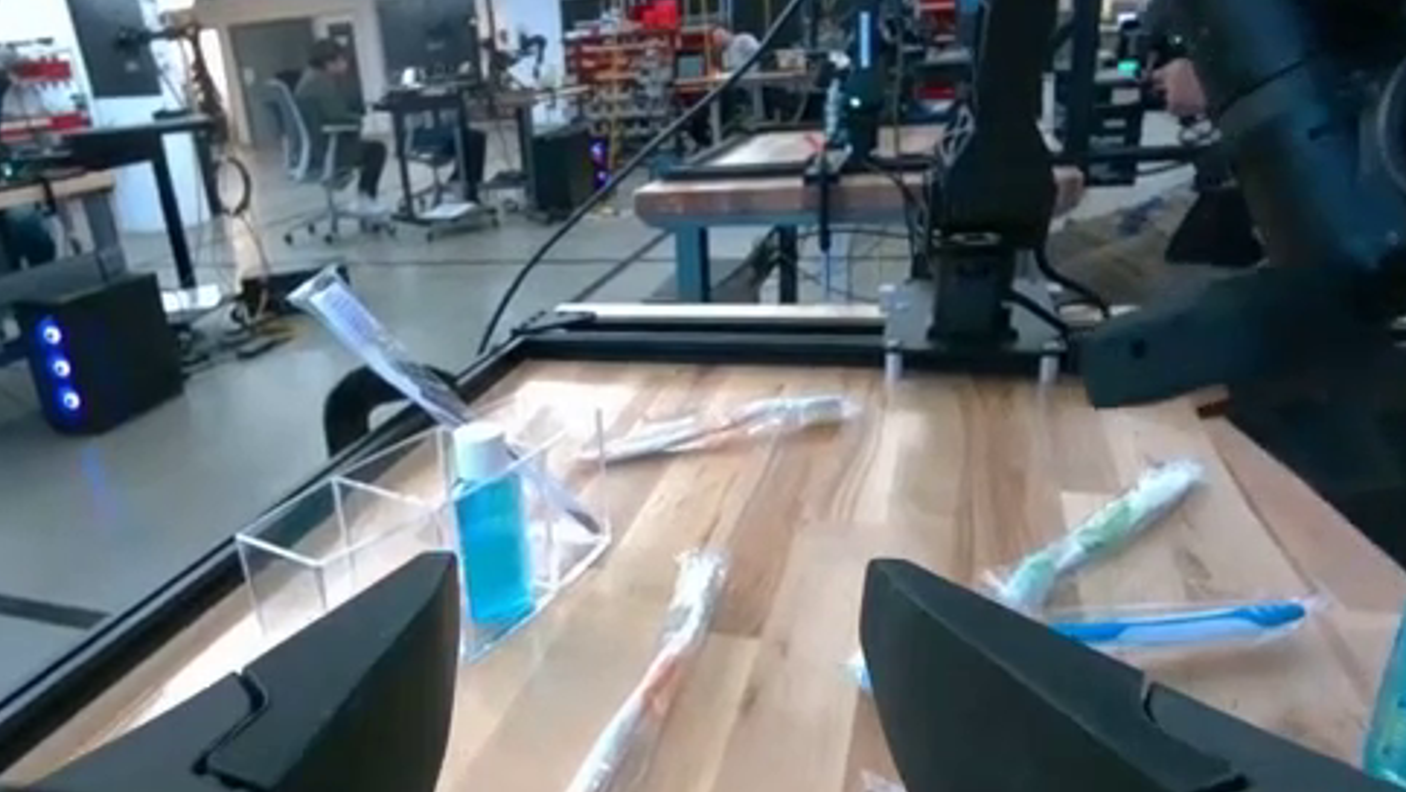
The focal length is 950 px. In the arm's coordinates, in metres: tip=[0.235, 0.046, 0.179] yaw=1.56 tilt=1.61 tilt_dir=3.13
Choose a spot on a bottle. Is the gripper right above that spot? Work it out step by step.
Bottle: pixel (487, 511)
Going straight down, the gripper lands: below the image
Offset right in the image ≈ -0.061 m
Offset up in the image ≈ 0.296 m
Image right, in the arm's axes = (cos(yaw), sin(yaw)) = (cos(1.56), sin(1.56)) = (0.011, 1.000)
Image up, in the arm's axes = (-sin(yaw), cos(yaw)) = (-1.000, 0.011)
Move = offset right × image right + offset up × image up = -0.061 × (0.011, 1.000) + 0.296 × (-1.000, 0.011) = (-0.297, -0.058) m
Goal = tip + move = (0.235, 0.046) + (-0.297, -0.058) = (-0.062, -0.012) m
Distance to move = √((-0.297)² + (-0.058)²) = 0.303 m
Lined up (within 0.02 m)? 0.303 ≥ 0.02, so no
